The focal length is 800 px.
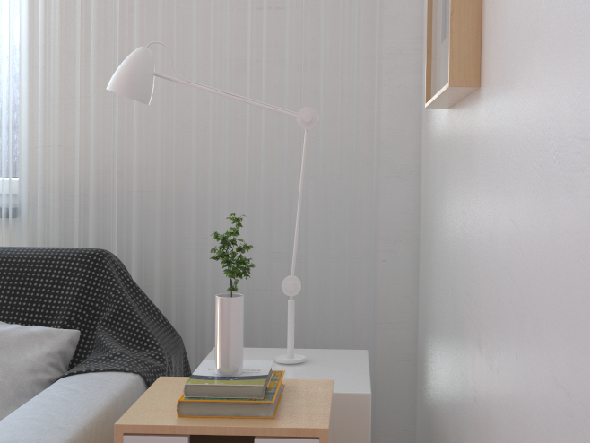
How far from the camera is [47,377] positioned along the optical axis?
1829 mm

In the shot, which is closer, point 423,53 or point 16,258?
point 16,258

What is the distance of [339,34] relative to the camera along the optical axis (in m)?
2.26

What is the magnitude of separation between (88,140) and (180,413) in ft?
3.91

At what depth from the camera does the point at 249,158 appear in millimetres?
2335

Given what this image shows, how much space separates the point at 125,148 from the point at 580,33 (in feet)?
5.93

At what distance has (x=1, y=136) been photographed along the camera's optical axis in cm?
236

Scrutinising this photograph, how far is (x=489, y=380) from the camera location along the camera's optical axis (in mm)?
1133

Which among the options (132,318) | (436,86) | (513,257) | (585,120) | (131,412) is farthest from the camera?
(132,318)

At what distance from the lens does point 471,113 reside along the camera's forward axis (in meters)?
1.34

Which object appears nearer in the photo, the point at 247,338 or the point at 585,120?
the point at 585,120

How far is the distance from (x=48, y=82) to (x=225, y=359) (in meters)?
1.27

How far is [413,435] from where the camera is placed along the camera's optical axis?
7.89 ft

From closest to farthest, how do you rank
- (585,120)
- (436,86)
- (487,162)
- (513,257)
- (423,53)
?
1. (585,120)
2. (513,257)
3. (487,162)
4. (436,86)
5. (423,53)

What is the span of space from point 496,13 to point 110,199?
151cm

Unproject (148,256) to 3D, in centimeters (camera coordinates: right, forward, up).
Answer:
(-42, 235, -10)

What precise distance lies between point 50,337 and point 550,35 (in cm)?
144

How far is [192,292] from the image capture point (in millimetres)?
2361

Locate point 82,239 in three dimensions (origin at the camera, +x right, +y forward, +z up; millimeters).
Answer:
(-617, 2358, -52)

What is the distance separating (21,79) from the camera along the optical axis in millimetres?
2349

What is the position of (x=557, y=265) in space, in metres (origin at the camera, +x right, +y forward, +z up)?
(0.25, 0.76, -0.04)

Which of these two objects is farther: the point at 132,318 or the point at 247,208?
the point at 247,208

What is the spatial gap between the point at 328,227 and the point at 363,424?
0.76m
